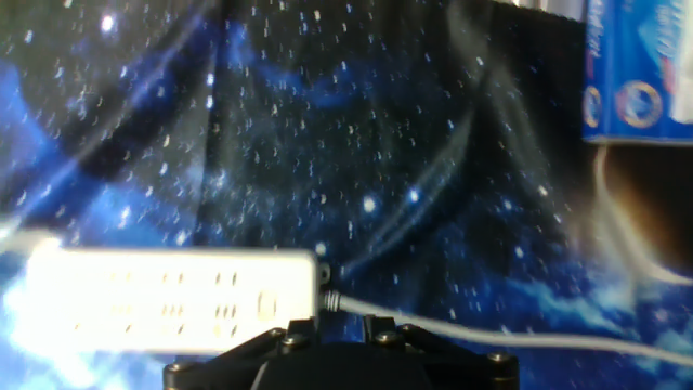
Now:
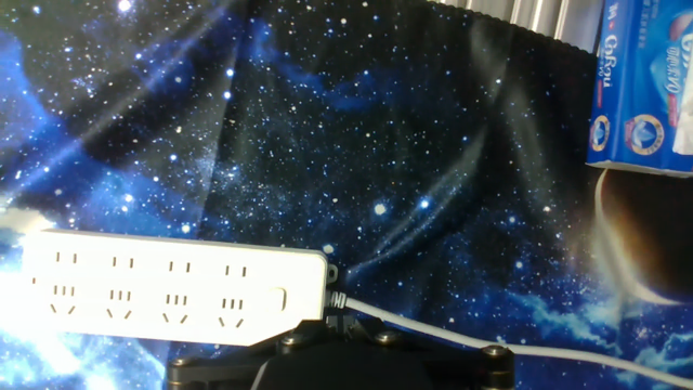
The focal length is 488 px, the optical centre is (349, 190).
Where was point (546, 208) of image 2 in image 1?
[543, 191]
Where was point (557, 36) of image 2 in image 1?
[542, 6]
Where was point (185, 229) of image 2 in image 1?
[181, 239]
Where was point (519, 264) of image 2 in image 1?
[519, 252]
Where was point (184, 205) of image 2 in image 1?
[178, 216]
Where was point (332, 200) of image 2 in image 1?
[321, 201]
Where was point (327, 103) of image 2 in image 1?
[308, 102]
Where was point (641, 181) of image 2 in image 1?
[646, 154]
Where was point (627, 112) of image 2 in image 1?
[618, 81]
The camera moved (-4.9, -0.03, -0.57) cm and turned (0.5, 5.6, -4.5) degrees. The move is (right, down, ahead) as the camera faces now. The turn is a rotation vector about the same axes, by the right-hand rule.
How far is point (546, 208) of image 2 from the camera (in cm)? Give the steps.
Same point in image 1: (543, 191)
Lens distortion: small
Corrected for the turn = (543, 191) rotated by (-0.5, -5.6, 4.5) degrees = (489, 208)
Disparity in x = 489 - 546 = -57 px
Pixels from centre = 489 - 349 = 140 px
Depth = (focal length × move right - pixels from centre × move ahead) / disparity = (488 × (-4.9) - 140 × (-0.57)) / (-57) = (-2391.2 - (-79.8)) / (-57) = -2311.4 / (-57) = 40.6 cm
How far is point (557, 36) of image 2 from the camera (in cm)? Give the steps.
Same point in image 1: (542, 6)
Lens distortion: small
Corrected for the turn = (542, 6) rotated by (-0.5, -5.6, 4.5) degrees = (501, 30)
Disparity in x = 501 - 557 = -56 px
Pixels from centre = 501 - 349 = 152 px
Depth = (focal length × move right - pixels from centre × move ahead) / disparity = (488 × (-4.9) - 152 × (-0.57)) / (-56) = (-2391.2 - (-86.64)) / (-56) = -2304.56 / (-56) = 41.2 cm
